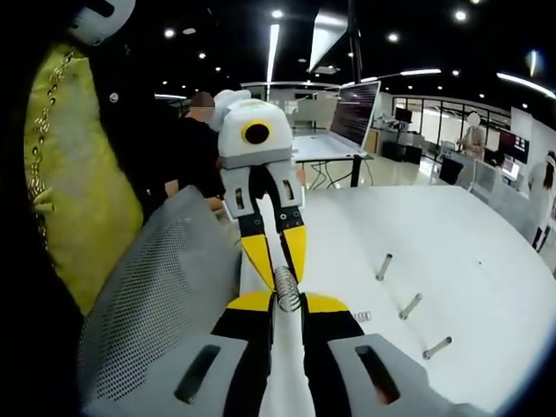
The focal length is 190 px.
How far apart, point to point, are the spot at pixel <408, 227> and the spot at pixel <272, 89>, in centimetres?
approx 643.5 cm
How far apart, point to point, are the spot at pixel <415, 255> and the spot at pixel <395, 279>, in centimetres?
approx 10.3 cm
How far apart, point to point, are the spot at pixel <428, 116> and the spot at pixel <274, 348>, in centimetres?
approx 674.2 cm
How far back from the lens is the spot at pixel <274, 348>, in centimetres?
20.1 cm from the camera.
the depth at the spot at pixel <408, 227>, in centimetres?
41.9 cm or so.
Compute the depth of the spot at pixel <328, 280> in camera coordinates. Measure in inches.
11.9 in or so.
